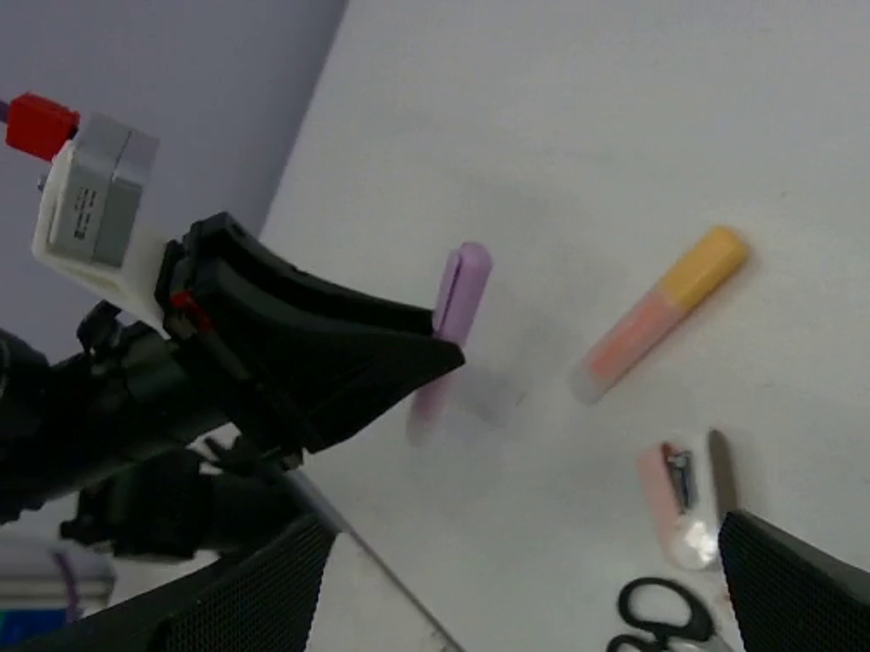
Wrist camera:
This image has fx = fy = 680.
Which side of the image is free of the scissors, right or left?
Left.
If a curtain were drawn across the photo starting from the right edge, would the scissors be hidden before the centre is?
Yes.
